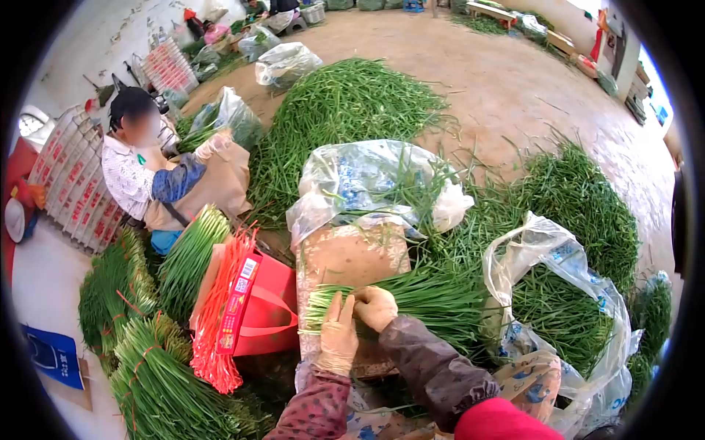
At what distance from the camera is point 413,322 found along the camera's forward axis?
1.286 ft

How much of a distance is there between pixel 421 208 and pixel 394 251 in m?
0.203

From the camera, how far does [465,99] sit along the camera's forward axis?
116.2 centimetres

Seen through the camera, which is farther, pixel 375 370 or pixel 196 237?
pixel 196 237

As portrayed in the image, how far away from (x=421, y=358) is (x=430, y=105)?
1329 mm

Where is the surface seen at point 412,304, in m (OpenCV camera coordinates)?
(0.151, 0.187, 0.471)

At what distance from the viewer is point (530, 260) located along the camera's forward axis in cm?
44.8

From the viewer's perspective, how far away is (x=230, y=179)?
0.953 m

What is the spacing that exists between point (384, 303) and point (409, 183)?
0.498 meters

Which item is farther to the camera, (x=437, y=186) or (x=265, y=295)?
(x=437, y=186)

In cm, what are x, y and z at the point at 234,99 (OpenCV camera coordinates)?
(-66.7, -73.4, 107.5)

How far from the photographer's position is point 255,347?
1.658 feet

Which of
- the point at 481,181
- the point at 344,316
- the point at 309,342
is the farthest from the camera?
the point at 481,181

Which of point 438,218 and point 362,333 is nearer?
point 362,333

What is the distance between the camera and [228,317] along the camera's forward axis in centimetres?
44.1

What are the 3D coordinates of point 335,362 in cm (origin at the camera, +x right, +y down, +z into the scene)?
(-2.0, 25.5, 35.3)

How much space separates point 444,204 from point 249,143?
122.1 cm

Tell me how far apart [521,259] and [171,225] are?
1.298m

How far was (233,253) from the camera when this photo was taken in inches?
21.37

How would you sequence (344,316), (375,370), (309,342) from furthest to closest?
(309,342) > (375,370) > (344,316)

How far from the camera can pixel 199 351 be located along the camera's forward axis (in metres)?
0.404

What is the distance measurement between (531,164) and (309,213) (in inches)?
46.14

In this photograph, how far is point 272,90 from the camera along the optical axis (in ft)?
5.540
